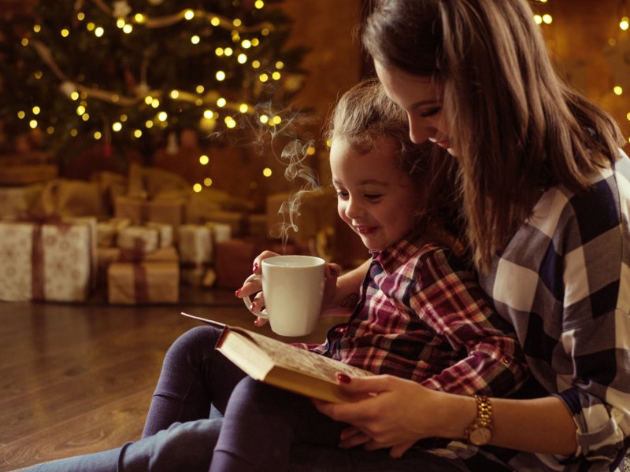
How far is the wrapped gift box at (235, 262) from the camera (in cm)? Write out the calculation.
Endpoints: (235, 238), (235, 290)
True span ≈ 19.4 cm
Span in the image = 290 - 238 = 52 px
Focal length ≈ 750 px
Depth = focal length * true span / span in the image = 750 * 19.4 / 52 = 279.8 cm
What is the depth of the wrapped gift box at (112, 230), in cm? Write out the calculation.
Endpoints: (96, 224), (129, 224)
True span ≈ 12.1 cm
Span in the image = 129 - 96 = 33 px
Depth = focal length * true span / span in the image = 750 * 12.1 / 33 = 275.0 cm
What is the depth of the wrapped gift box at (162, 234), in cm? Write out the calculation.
Endpoints: (147, 225), (172, 225)
True span ≈ 9.6 cm
Span in the image = 172 - 147 = 25 px
Depth = focal length * true span / span in the image = 750 * 9.6 / 25 = 288.0 cm
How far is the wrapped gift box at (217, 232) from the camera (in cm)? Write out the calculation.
Endpoints: (207, 225), (230, 225)
True span ≈ 9.2 cm
Span in the image = 230 - 207 = 23 px
Depth = focal length * true span / span in the image = 750 * 9.2 / 23 = 300.0 cm
